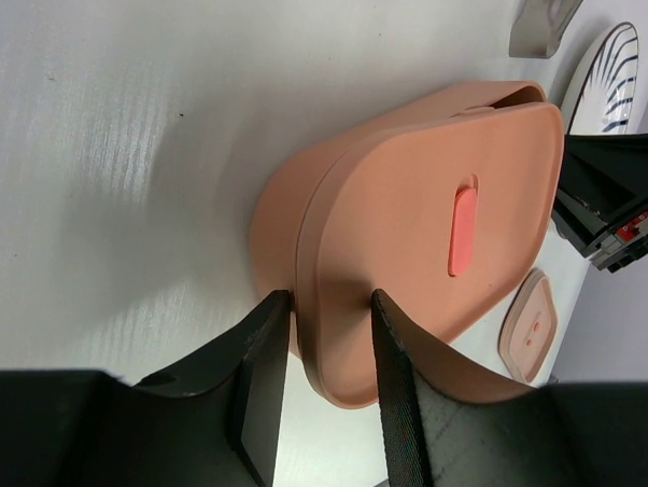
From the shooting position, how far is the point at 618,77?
1.410 feet

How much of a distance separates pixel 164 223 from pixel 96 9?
0.063 metres

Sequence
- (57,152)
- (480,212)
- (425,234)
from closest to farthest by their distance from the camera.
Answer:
(57,152) < (425,234) < (480,212)

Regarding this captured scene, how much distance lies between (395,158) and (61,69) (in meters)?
0.097

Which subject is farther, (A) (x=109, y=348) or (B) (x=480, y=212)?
(B) (x=480, y=212)

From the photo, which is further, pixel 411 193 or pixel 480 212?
pixel 480 212

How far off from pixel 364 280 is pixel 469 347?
269 mm

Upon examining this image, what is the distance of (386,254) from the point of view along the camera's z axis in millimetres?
148

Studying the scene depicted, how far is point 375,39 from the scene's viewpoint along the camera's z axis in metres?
0.185

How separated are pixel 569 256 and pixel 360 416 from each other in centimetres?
40.4

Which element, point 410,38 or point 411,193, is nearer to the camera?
point 411,193

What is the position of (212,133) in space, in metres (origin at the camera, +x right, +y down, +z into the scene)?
(-0.038, -0.038, 0.143)

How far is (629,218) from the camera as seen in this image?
0.742 ft

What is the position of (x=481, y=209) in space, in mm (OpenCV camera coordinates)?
(72, -15, 191)

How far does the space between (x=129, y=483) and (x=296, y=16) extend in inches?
6.11

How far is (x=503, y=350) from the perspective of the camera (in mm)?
433

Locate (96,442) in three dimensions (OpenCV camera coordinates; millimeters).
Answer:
(-20, 17, 36)

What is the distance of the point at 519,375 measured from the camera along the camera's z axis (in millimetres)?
487

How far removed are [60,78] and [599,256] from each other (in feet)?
0.961

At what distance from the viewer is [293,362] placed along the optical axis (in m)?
0.205

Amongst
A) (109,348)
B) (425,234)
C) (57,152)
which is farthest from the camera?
(425,234)

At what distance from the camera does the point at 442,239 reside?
0.174 m

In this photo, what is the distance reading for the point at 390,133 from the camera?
13.4cm
